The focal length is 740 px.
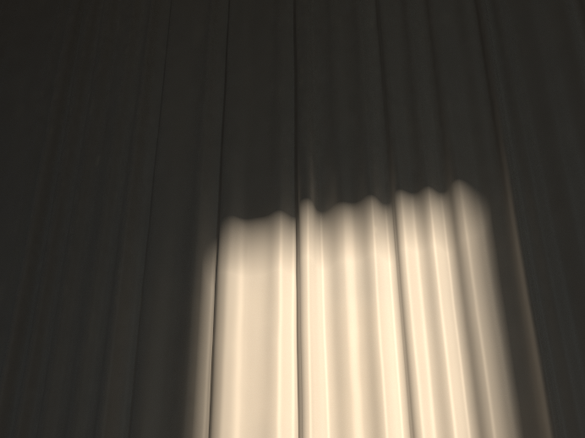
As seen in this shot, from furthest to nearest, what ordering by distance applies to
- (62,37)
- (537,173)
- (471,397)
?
1. (62,37)
2. (537,173)
3. (471,397)

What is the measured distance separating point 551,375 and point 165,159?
3234 millimetres

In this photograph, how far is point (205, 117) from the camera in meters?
5.90

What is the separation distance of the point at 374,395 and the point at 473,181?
1.62 meters

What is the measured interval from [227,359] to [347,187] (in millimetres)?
1462

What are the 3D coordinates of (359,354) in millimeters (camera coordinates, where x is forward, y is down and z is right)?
(4461, 823, 410)

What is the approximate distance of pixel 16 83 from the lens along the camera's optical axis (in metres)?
6.81

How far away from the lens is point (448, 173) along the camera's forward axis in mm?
5034

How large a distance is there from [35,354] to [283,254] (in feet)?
6.08

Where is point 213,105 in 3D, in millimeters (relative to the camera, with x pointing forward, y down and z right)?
(6017, -864, -608)

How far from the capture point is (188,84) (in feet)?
20.4

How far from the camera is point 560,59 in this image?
209 inches

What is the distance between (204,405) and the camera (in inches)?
182

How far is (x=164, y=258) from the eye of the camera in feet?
17.3

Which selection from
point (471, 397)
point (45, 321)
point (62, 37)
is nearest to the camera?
point (471, 397)

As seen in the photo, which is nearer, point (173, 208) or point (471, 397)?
point (471, 397)

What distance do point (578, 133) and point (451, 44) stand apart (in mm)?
1232

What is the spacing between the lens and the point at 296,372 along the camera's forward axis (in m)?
4.56

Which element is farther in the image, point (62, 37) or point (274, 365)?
point (62, 37)

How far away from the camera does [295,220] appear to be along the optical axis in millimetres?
5223

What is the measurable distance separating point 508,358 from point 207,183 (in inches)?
100

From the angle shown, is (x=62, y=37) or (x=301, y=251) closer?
(x=301, y=251)

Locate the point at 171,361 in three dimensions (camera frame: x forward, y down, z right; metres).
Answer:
(4.82, 0.93, -0.80)
